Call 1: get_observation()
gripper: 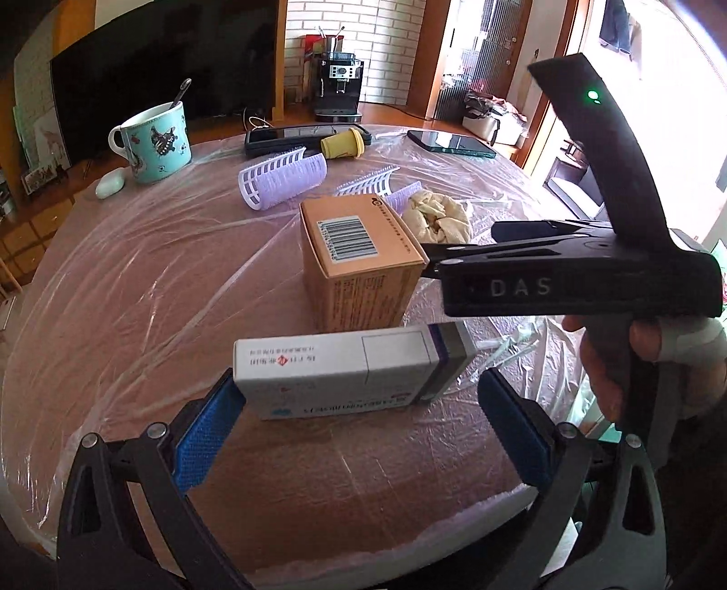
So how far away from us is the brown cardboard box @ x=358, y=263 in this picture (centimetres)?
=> 11.3
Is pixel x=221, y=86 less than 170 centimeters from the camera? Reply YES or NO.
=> YES
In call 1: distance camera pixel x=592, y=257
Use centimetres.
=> 6.2
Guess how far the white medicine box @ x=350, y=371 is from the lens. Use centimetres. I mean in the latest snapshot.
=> 9.2
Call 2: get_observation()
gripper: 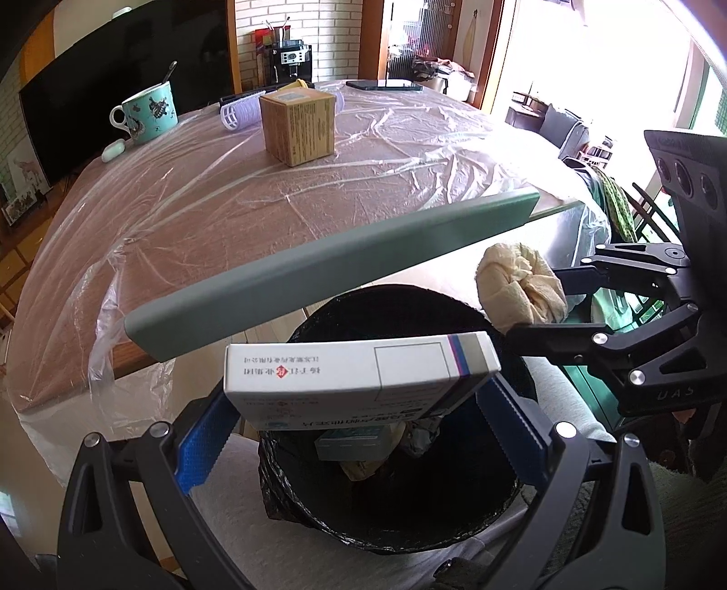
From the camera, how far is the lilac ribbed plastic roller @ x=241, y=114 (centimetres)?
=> 24.5
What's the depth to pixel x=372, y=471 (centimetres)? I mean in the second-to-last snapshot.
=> 11.2
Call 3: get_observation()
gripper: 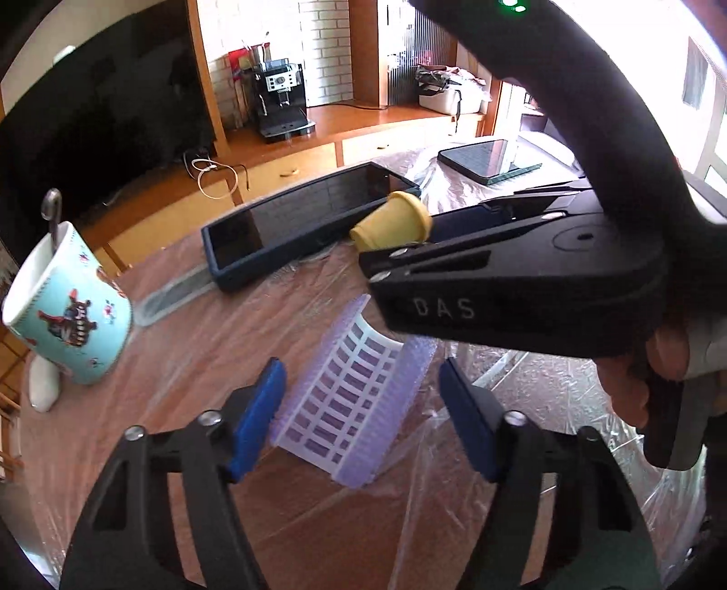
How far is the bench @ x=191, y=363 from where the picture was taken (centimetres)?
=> 13.0
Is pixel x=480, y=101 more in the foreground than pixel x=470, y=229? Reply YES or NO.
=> NO
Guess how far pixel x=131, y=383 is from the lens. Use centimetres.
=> 12.0
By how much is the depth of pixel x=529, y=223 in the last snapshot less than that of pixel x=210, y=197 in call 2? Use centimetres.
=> 11.2
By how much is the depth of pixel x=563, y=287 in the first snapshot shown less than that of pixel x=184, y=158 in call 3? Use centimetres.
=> 75.2
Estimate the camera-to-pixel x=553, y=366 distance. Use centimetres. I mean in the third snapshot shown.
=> 12.3
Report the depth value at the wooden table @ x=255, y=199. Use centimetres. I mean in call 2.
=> 18.1
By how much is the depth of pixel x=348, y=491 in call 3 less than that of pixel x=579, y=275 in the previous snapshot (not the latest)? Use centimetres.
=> 3.6
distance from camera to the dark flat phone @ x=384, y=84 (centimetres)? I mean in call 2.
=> 41.0
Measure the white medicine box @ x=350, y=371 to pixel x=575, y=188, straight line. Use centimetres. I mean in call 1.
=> 268.4
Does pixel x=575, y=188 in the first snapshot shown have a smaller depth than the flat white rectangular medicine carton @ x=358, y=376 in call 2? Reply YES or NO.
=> NO
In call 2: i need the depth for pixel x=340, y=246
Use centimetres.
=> 13.2
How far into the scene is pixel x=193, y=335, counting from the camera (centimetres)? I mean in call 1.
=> 14.2
